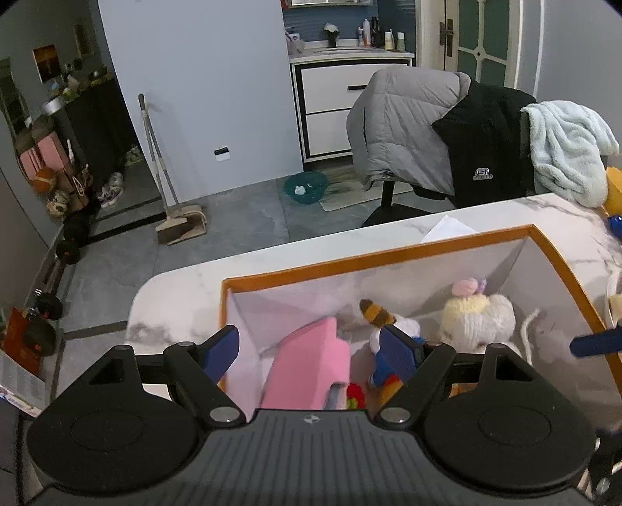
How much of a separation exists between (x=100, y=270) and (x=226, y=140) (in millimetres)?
1130

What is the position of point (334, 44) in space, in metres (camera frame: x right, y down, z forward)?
(0.167, -1.535, 1.646)

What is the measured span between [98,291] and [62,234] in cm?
82.8

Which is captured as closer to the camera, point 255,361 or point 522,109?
point 255,361

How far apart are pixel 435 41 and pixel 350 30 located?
676 mm

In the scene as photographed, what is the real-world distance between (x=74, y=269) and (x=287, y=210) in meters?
1.555

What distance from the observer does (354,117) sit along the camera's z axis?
32.65 inches

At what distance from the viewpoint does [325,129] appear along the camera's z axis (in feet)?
5.527

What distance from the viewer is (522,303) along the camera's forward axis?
0.840ft

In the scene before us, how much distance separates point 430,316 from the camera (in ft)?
0.954

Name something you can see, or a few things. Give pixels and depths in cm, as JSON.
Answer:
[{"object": "pink case", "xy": [307, 361], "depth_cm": 23.4}, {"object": "marble table", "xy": [182, 296], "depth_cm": 35.6}, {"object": "cream knitted doll", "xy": [479, 321], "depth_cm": 21.2}, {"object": "striped-tail doll", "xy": [379, 315], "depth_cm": 23.5}]

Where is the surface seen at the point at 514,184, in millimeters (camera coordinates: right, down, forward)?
(503, -188, 575)

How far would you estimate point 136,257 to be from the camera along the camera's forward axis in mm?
1528

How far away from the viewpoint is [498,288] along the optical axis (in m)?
0.294

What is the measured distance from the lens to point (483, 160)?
0.629 meters

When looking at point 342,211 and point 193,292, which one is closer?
point 193,292

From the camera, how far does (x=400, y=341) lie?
0.114 m

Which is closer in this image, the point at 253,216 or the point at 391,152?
the point at 391,152
